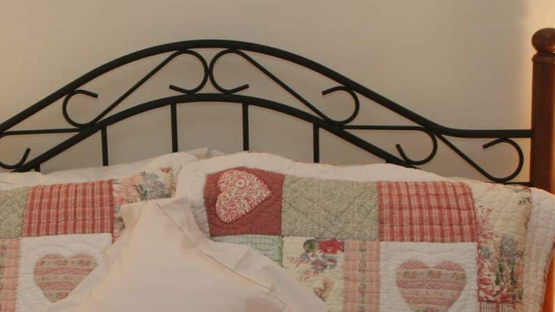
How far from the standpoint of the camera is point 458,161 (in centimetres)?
257

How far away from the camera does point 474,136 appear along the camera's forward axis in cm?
247

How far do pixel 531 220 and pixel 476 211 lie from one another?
174 mm

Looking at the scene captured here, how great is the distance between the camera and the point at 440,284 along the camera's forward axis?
2.01 meters

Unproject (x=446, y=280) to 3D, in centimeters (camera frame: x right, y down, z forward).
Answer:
(33, 24, 201)

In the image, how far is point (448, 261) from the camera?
2.02 meters

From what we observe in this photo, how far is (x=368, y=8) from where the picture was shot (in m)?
2.50

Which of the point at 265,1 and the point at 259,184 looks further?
the point at 265,1

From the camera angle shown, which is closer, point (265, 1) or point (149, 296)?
point (149, 296)

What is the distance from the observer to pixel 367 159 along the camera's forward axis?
256 centimetres

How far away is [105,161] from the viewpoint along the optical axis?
2529mm

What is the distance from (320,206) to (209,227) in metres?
0.23

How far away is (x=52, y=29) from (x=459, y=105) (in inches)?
40.1

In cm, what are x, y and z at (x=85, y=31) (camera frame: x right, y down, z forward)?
(-47, -31, 249)

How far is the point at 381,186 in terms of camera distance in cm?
213

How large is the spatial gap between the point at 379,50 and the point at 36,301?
41.4 inches

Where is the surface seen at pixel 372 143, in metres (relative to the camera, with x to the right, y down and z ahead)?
(0.23, -0.03, 2.56)

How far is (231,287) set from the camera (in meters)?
1.92

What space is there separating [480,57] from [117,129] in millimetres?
909

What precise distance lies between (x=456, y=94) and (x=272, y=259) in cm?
77

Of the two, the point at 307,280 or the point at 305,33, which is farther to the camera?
the point at 305,33
